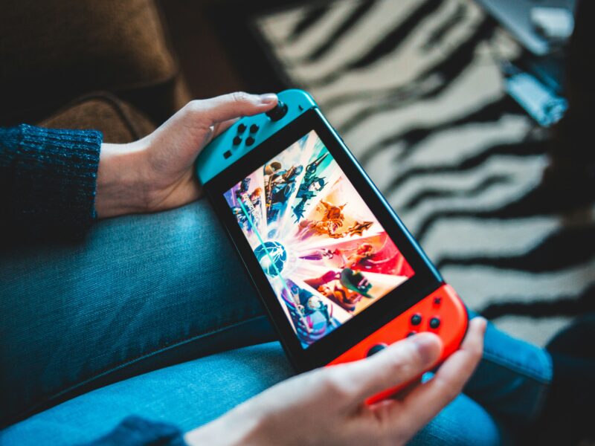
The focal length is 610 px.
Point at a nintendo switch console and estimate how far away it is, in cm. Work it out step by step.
Pixel: (321, 239)
Edge pixels: (234, 123), (442, 357)
Size in the image = √((442 − 234)² + (357 − 123)²) = 313 px
Physical size ≈ 21.2 cm
Depth = focal length × physical size ÷ size in the image = 610 × 21.2 ÷ 313 = 41.3 cm
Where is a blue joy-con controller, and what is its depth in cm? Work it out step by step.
Pixel: (250, 134)
Edge pixels: (196, 171), (308, 94)
Size in the image = √((308 − 196)² + (171 − 94)²) = 136 px
Physical size ≈ 10.4 cm
Depth = focal length × physical size ÷ size in the image = 610 × 10.4 ÷ 136 = 46.6 cm
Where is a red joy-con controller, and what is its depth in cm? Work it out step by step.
Pixel: (416, 321)
Edge pixels: (327, 366), (462, 305)
Size in the image = √((462 − 327)² + (366 − 305)²) = 148 px
Physical size ≈ 9.2 cm
Depth = focal length × physical size ÷ size in the image = 610 × 9.2 ÷ 148 = 37.9 cm
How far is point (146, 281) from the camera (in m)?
0.459
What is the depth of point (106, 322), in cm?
44.9
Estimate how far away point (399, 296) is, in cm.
38.5
